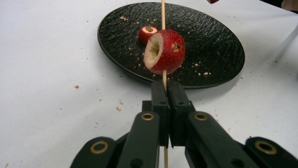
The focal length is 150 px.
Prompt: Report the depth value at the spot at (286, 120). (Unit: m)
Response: ~0.172 m

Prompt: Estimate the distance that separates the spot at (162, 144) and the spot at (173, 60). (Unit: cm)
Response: ~4.5 cm

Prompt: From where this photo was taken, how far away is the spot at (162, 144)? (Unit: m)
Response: ~0.077 m

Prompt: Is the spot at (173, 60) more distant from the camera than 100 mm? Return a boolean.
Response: false

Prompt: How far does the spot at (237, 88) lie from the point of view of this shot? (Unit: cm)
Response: ~19.7 cm

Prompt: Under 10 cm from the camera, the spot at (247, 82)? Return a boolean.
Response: false

